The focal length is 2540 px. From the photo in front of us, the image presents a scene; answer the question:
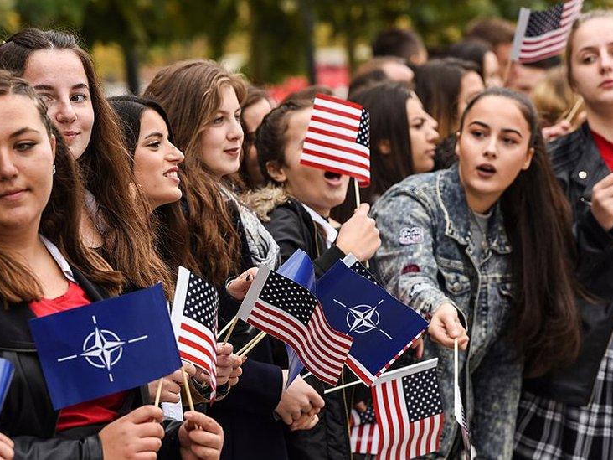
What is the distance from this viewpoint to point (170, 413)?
7.97m

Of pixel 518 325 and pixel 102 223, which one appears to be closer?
pixel 102 223

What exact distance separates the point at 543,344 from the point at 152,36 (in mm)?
10281

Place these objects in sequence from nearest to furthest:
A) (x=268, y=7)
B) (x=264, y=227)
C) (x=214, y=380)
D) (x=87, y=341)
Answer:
(x=87, y=341), (x=214, y=380), (x=264, y=227), (x=268, y=7)

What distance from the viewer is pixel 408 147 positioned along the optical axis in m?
12.3

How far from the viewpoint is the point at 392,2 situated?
2413 centimetres

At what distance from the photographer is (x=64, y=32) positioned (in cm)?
867

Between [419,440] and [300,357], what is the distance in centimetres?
170

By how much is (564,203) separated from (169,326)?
4746 mm

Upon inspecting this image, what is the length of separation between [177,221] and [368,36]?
606 inches

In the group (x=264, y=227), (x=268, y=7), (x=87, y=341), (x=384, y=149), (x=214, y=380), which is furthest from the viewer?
(x=268, y=7)

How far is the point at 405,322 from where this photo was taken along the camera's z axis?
8788 mm

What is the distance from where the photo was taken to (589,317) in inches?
443

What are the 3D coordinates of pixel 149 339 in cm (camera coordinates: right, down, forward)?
(-42, 29, 681)

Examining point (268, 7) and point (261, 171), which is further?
point (268, 7)

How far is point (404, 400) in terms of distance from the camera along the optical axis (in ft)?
33.0

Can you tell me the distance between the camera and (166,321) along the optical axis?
686cm

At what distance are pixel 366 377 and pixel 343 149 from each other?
154cm

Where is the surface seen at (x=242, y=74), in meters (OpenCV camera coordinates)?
(-0.29, -0.71, 11.62)

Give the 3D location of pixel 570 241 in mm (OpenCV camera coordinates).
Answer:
(1178, 52, 11341)

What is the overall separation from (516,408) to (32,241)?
14.7 feet

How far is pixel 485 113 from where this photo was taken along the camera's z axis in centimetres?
1106

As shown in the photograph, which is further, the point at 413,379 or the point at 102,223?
the point at 413,379
